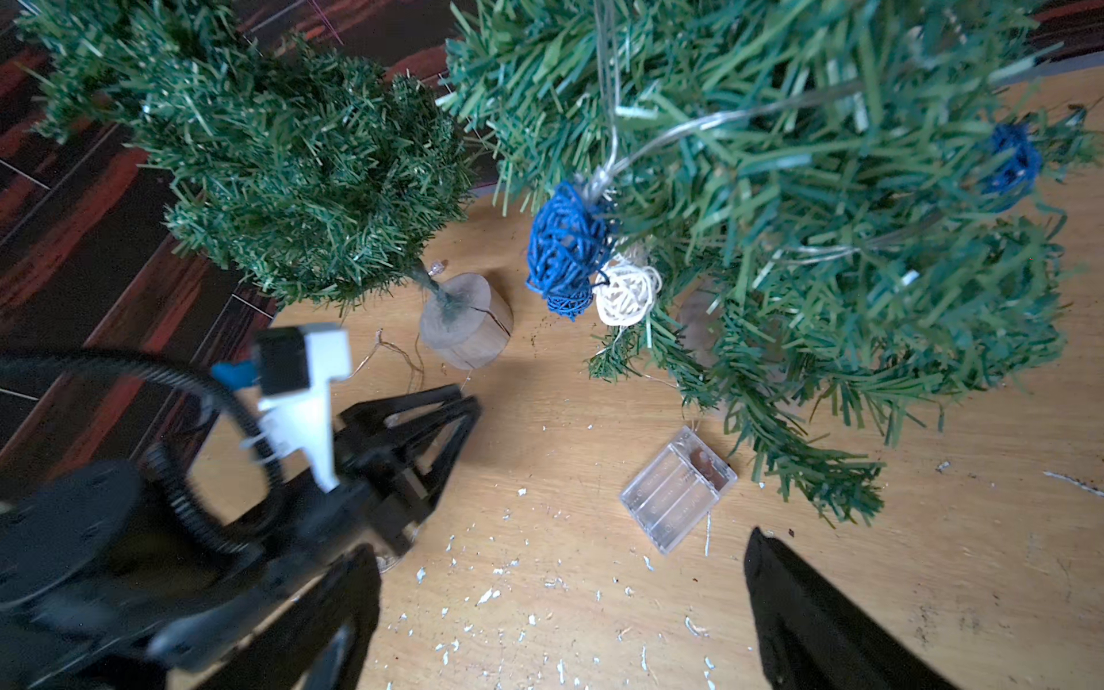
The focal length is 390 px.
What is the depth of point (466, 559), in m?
0.347
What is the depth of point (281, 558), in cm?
22.8
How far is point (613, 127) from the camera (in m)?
0.101
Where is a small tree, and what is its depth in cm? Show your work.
Position in the image: (316, 159)
Endpoints: (188, 248), (267, 54)
Apparent size = sqrt((267 - 188)**2 + (248 - 54)**2) = 209 px
True size ~ 14.9 cm
Distance from the camera = focal length * true size / apparent size = 390 * 14.9 / 209 = 27.8 cm
